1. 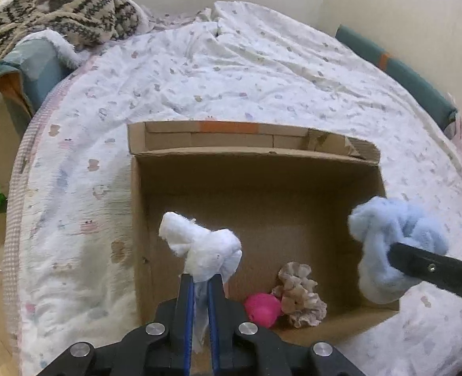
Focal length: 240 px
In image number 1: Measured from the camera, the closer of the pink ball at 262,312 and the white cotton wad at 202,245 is the white cotton wad.
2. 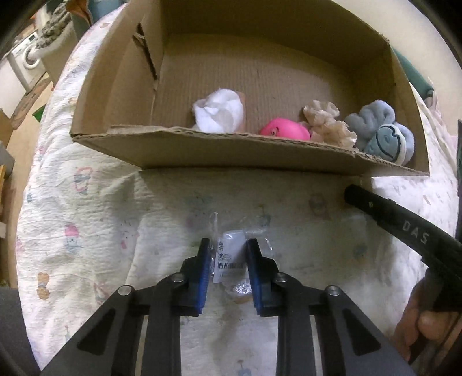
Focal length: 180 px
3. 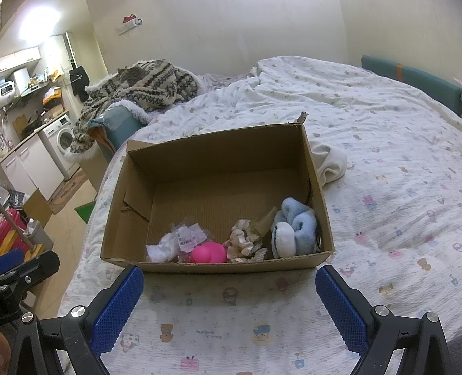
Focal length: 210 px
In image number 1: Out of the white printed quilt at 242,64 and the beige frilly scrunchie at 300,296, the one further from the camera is the white printed quilt.
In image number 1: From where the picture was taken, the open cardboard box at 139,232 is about nineteen centimetres away.
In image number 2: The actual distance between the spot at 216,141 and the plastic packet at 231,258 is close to eight centimetres.
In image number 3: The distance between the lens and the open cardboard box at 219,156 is thirty-four centimetres.
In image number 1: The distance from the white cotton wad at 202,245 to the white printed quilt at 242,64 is seventy-eight centimetres.
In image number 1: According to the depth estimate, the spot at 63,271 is twenty-three centimetres from the camera.
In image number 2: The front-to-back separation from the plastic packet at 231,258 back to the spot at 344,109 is seven centimetres.
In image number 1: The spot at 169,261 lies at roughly twenty-six centimetres from the camera.
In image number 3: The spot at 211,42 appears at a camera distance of one hundred thirty-seven centimetres.
